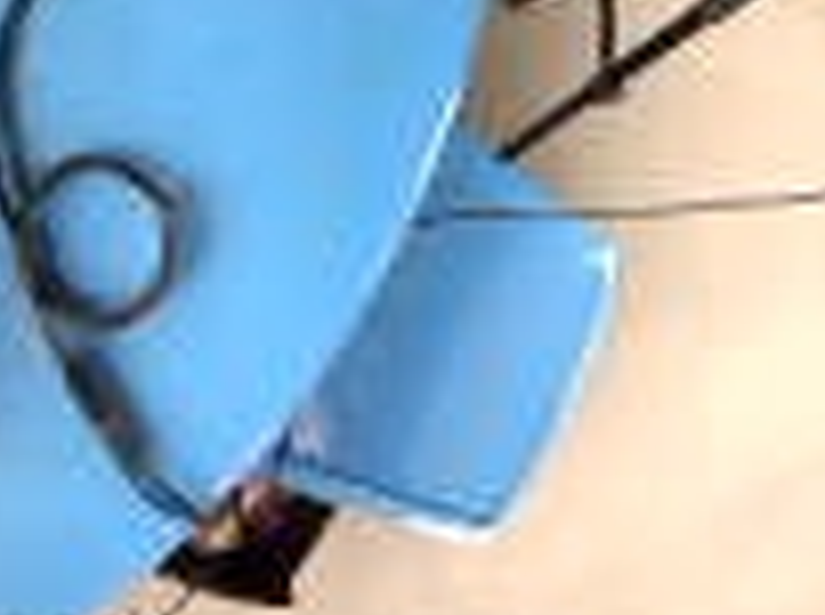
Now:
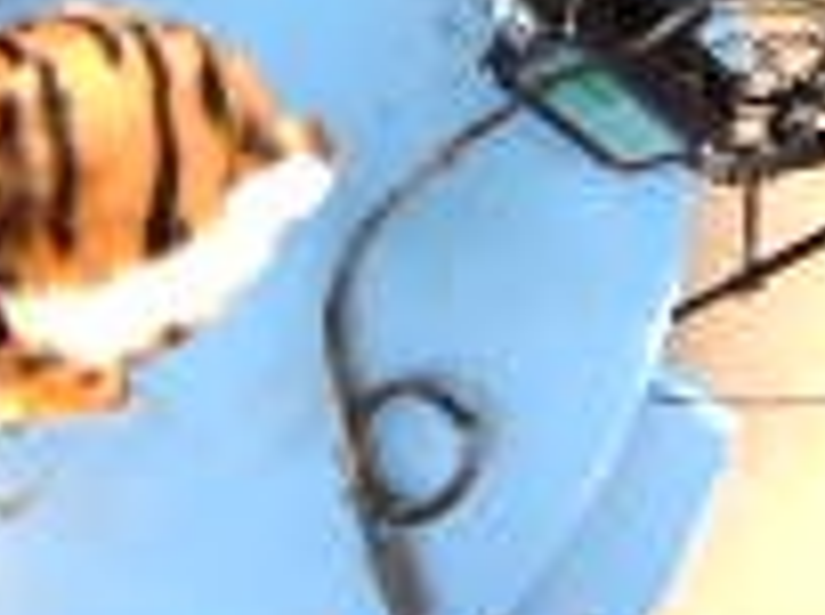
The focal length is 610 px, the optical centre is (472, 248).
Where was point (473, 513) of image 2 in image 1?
[187, 315]
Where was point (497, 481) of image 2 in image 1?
[213, 275]
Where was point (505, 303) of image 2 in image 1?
[218, 60]
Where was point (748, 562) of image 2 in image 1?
[651, 414]
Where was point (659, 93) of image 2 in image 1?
out of view
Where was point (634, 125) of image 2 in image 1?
out of view
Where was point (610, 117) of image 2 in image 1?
out of view
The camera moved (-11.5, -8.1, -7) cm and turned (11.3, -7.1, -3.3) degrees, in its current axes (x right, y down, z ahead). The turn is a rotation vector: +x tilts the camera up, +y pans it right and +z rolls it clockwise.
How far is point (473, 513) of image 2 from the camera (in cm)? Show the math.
Same point in image 1: (187, 315)
Lens distortion: too large to triangulate
Depth: about 38.3 cm
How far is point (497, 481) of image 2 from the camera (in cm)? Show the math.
Same point in image 1: (213, 275)
Lens distortion: too large to triangulate
Depth: about 39.2 cm
